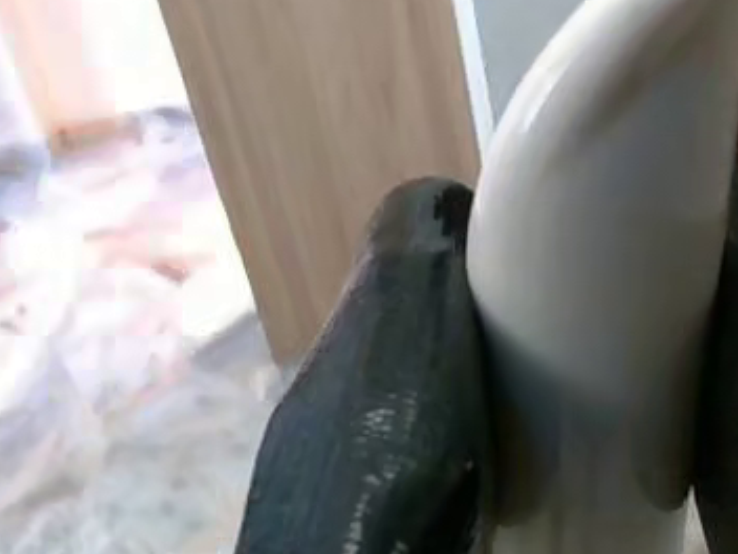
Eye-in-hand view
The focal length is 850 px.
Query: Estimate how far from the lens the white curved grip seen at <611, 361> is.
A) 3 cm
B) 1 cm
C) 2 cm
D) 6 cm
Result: D) 6 cm
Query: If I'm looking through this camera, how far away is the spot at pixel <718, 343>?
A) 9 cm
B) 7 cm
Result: B) 7 cm
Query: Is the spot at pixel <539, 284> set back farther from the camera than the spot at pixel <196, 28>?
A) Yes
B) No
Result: B) No
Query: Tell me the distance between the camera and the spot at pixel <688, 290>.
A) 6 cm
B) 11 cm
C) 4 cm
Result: A) 6 cm
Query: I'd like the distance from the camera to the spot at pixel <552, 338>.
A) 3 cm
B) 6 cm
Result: B) 6 cm
